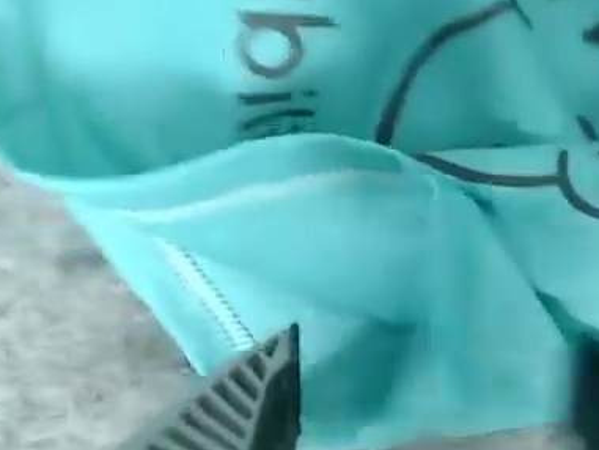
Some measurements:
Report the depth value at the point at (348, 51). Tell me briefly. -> That's 13.5 cm.
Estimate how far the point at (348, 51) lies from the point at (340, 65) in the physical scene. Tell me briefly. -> They're about 0.3 cm apart.
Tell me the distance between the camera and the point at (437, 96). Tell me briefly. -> Roughly 13.9 cm from the viewpoint.
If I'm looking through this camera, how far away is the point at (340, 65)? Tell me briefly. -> I'd estimate 13.6 cm.
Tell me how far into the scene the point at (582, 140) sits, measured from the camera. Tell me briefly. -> 13.9 cm, roughly.
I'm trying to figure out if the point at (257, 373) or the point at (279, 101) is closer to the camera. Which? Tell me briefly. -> The nearer one is the point at (257, 373).
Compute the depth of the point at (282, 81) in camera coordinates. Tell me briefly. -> About 13.7 cm.
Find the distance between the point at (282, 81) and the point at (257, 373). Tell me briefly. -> The distance is about 5.6 cm.
